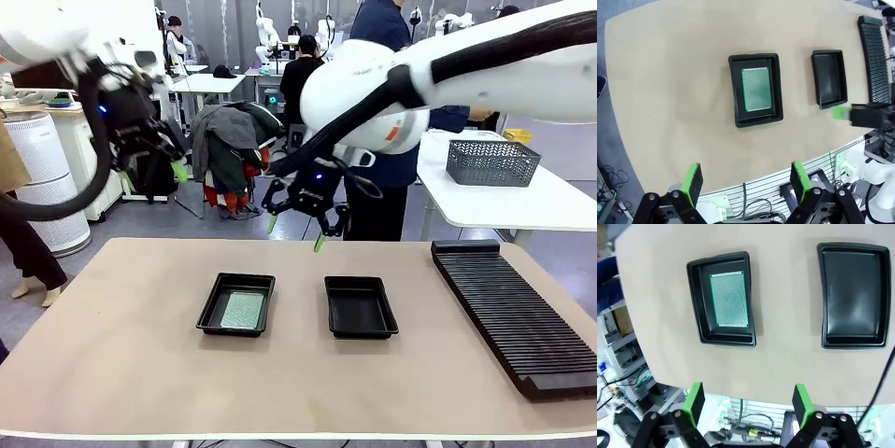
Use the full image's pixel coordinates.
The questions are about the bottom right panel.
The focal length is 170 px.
From where this photo was taken, how far away is the BCB at column 731, row 299? Spell it out.
Three hundred forty-eight millimetres

From where this photo was taken, how far away is the bare tray at column 854, row 293? Spell it out.
Two hundred fifty-four millimetres

From where this photo was taken, how far away is the surface at column 798, row 383? Spell it out.
Three hundred eighty millimetres

From where this photo was taken, how far away is the surface at column 680, row 339? Spell it out.
Four hundred fifty-four millimetres

From where this photo was taken, how far away is the surface at column 769, row 408? Spell it out.
Six hundred forty-eight millimetres

